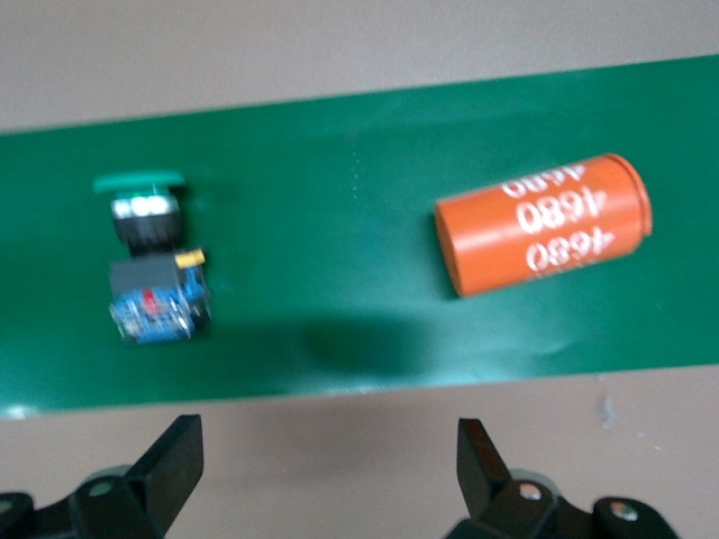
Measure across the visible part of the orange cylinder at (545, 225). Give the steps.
Physical size: about 4.4 cm
Edge pixels: (532, 176), (558, 272)
Size in pixels = sqrt((558 - 532)^2 + (272 - 176)^2) = 99 px
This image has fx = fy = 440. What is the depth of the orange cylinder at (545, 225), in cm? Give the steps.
Depth = focal length * physical size / size in pixels = 440 * 4.4 / 99 = 19.6 cm
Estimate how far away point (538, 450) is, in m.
0.29
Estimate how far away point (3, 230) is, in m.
0.22
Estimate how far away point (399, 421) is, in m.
0.30
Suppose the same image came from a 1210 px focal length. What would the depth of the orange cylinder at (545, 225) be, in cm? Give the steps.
Depth = focal length * physical size / size in pixels = 1210 * 4.4 / 99 = 53.8 cm
